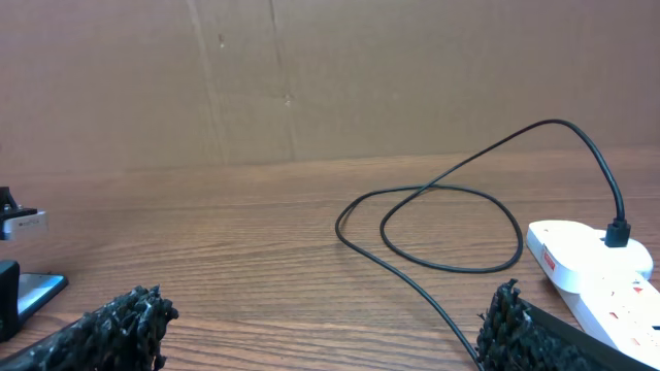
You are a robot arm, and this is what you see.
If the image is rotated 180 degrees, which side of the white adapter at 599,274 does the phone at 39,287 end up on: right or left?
Right

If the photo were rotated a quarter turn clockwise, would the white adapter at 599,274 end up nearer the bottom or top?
Bottom

